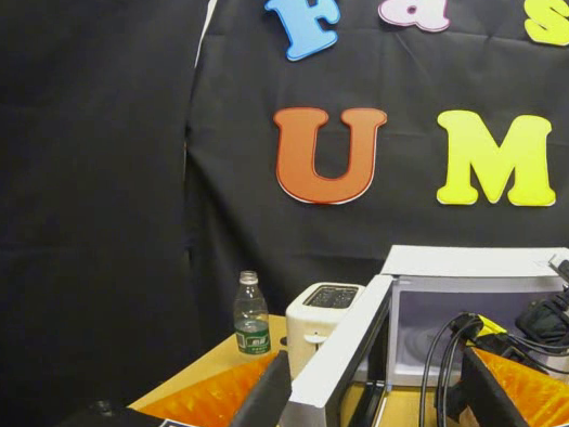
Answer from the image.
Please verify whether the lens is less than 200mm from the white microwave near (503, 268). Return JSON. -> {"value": false}
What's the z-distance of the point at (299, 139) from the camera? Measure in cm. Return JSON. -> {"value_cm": 90.7}
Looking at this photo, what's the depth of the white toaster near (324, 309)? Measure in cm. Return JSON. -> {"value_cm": 51.0}
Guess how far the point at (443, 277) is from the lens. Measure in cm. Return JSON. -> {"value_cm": 41.2}
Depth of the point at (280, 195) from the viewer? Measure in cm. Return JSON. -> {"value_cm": 91.5}
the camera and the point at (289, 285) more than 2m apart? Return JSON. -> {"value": false}
